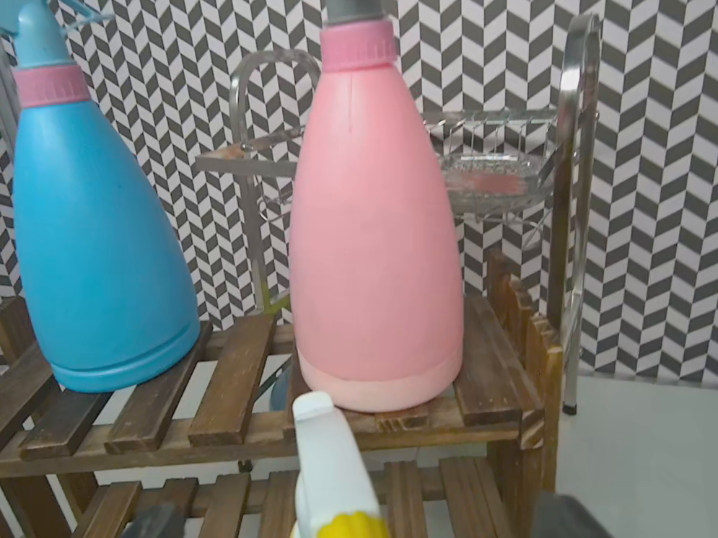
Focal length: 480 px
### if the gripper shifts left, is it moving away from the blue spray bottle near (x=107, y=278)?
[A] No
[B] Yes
A

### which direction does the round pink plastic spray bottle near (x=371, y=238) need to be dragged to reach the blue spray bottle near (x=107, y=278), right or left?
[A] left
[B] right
A

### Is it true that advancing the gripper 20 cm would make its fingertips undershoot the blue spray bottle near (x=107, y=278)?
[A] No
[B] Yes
A

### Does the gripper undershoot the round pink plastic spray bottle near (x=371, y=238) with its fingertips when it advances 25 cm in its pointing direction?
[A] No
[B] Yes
A

